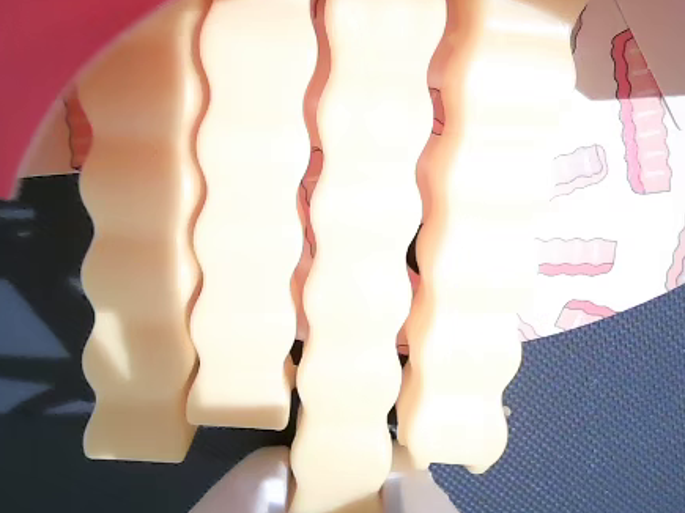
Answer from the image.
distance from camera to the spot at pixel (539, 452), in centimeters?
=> 12.9cm.
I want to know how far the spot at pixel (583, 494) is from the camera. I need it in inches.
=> 5.1in.
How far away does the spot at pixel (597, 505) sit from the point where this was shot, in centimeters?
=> 13.1cm.
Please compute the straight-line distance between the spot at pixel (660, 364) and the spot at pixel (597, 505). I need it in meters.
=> 0.026m.
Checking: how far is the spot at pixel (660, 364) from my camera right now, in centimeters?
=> 12.4cm.
